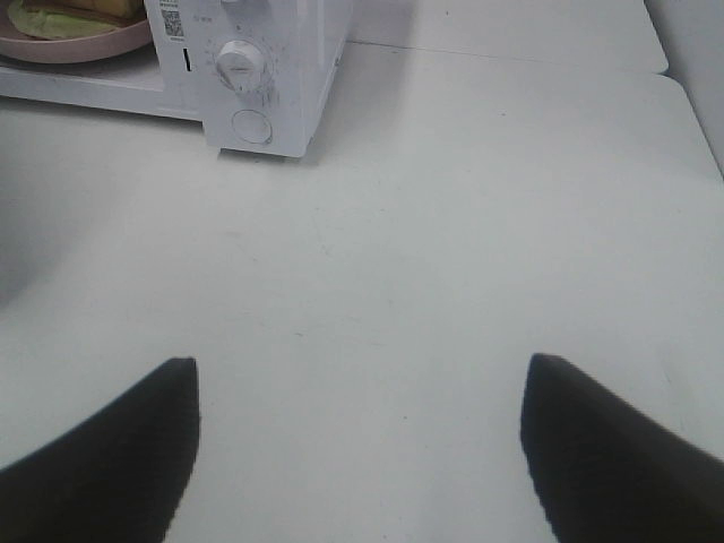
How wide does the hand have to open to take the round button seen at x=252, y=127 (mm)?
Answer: 34 mm
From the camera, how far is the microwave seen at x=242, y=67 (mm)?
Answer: 440 mm
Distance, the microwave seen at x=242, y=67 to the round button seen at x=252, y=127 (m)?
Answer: 0.070 m
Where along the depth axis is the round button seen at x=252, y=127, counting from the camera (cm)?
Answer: 50.1 cm
